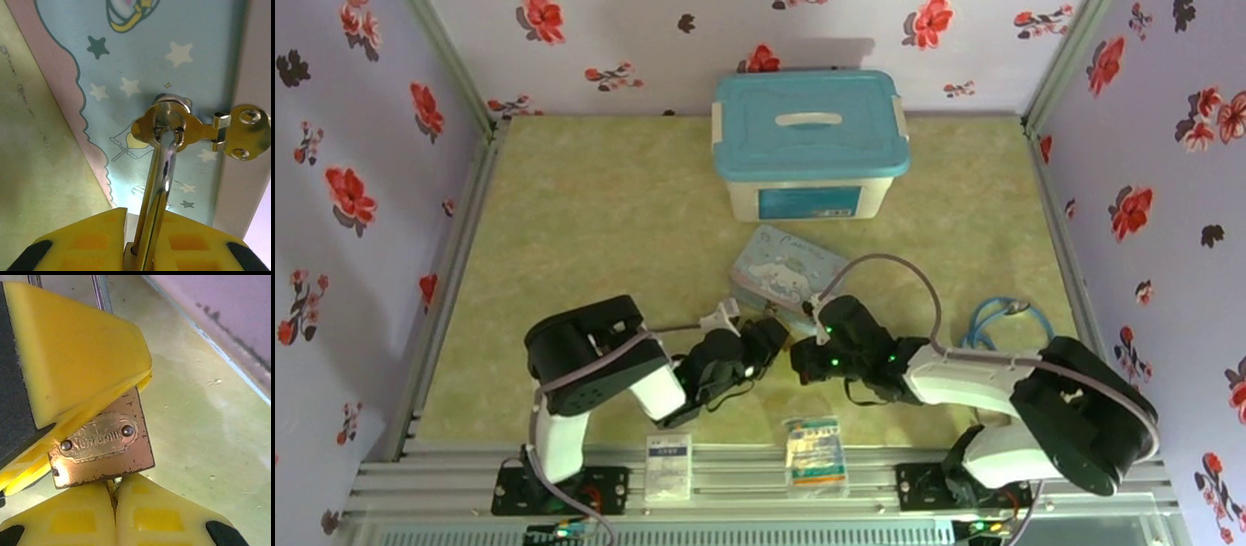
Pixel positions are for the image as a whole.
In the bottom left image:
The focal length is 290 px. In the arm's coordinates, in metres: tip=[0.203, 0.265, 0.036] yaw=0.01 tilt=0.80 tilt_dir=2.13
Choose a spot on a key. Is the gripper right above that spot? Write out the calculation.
Key: at (111, 483)
Going straight down, the gripper lands at: (144, 481)
Gap right in the image ≈ 0.005 m, after correcting for the viewing angle (in raw pixels, the point is left of the landing spot)
Gap up in the image ≈ 0.003 m
Image right, in the arm's axes = (cos(yaw), sin(yaw)) = (cos(0.01), sin(0.01)) = (1.000, 0.010)
Image up, in the arm's axes = (-sin(yaw), cos(yaw)) = (-0.010, 1.000)
Move = gap right × image right + gap up × image up = 0.005 × (1.000, 0.010) + 0.003 × (-0.010, 1.000) = (0.005, 0.003) m
New position = tip + move = (0.203, 0.265) + (0.005, 0.003) = (0.208, 0.268) m
Distance to move = √(0.005² + 0.003²) = 0.006 m
Lined up (within 0.02 m)? 0.006 < 0.02, so yes
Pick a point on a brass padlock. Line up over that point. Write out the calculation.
Brass padlock: at (103, 439)
Going straight down, the gripper lands at: (144, 481)
Gap right in the image ≈ 0.006 m, after correcting for the viewing angle (in raw pixels, the point is left of the landing spot)
Gap up in the image ≈ 0.016 m
Image right, in the arm's axes = (cos(yaw), sin(yaw)) = (cos(0.01), sin(0.01)) = (1.000, 0.010)
Image up, in the arm's axes = (-sin(yaw), cos(yaw)) = (-0.010, 1.000)
Move = gap right × image right + gap up × image up = 0.006 × (1.000, 0.010) + 0.016 × (-0.010, 1.000) = (0.006, 0.016) m
New position = tip + move = (0.203, 0.265) + (0.006, 0.016) = (0.209, 0.281) m
Distance to move = √(0.006² + 0.016²) = 0.017 m
Already lined up (within 0.02 m)? 0.017 < 0.02, so yes
